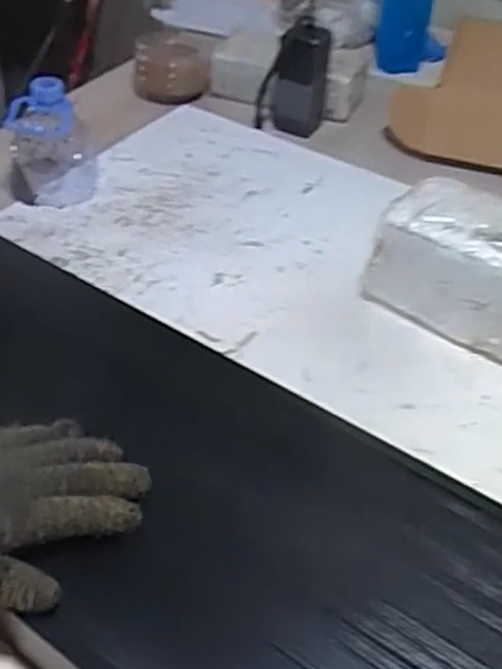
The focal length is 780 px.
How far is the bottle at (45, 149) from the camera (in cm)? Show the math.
Edge pixels: (43, 75), (59, 208)
Physical size ≈ 15.1 cm
Size in the image = √((59 − 43)² + (208 − 75)²) = 134 px
Distance = focal length × physical size / size in the image = 780 × 15.1 / 134 = 87.9 cm
